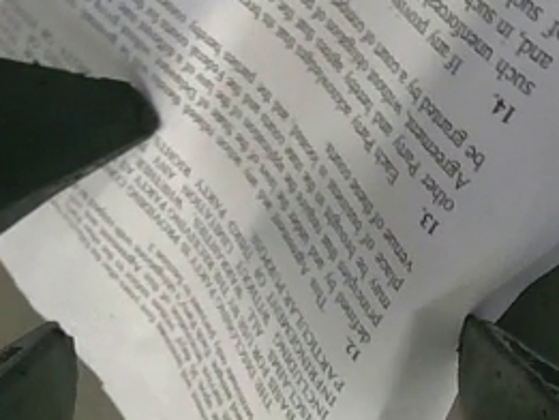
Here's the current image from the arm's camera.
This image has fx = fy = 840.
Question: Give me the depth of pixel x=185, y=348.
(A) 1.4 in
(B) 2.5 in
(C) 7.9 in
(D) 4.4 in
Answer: (C)

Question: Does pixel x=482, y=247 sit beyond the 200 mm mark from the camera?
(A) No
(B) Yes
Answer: (A)

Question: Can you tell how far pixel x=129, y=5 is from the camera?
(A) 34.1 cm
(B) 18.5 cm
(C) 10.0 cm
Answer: (B)

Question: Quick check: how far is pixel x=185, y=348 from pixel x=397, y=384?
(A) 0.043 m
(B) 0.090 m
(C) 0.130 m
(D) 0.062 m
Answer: (D)

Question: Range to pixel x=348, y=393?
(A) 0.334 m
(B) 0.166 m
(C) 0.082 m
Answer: (B)

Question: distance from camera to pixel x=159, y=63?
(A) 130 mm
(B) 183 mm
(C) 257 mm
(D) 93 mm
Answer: (B)

